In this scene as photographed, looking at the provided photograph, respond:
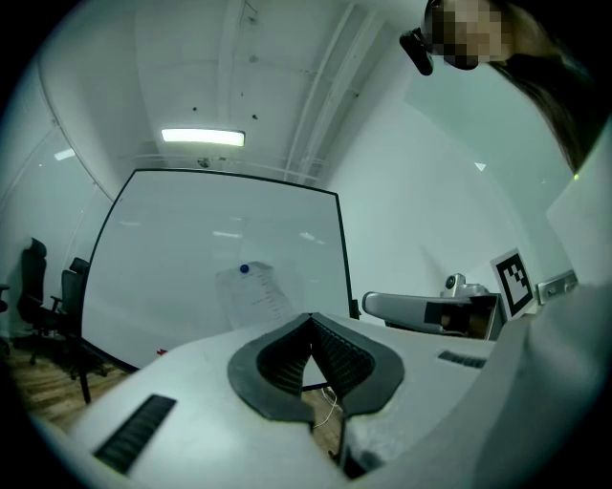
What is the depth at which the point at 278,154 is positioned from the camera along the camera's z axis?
2.452 meters

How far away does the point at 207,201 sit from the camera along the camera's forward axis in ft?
1.822

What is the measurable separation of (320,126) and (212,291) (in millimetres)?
2279

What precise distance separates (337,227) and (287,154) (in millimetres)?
2434

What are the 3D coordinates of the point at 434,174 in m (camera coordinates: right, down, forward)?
(0.809, -0.439, 0.682)

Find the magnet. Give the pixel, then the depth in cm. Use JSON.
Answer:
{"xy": [243, 270], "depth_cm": 49.1}

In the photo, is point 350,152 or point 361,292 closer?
point 361,292

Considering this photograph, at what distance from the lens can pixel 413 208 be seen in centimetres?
83.1

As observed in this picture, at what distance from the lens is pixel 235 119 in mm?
1798

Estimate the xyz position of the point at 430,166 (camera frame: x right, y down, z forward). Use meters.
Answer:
(0.809, -0.503, 0.702)

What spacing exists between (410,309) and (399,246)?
3.191 ft

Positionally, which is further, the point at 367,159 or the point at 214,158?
the point at 214,158

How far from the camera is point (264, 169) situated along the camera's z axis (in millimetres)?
2587

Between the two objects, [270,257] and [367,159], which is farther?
[367,159]

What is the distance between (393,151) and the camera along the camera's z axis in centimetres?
100.0

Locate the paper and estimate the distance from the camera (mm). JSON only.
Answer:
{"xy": [255, 295], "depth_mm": 475}

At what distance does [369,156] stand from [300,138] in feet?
4.562

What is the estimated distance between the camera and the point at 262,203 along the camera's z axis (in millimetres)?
634

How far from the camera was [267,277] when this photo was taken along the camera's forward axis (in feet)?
1.687
